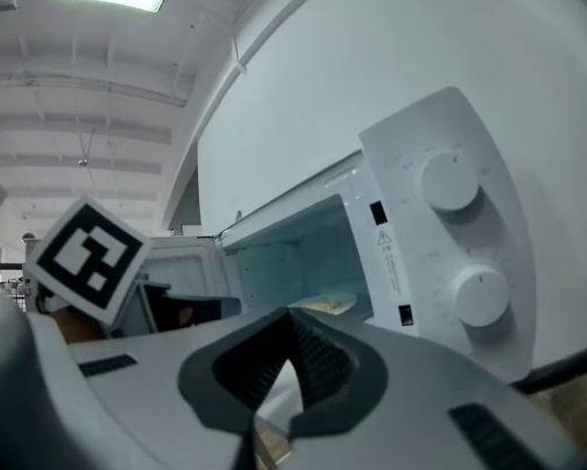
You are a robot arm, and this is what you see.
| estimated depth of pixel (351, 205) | 0.17 m. |
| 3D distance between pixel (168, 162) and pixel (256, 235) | 3.75 m. |
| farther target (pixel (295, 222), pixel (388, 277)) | Pixel (295, 222). |
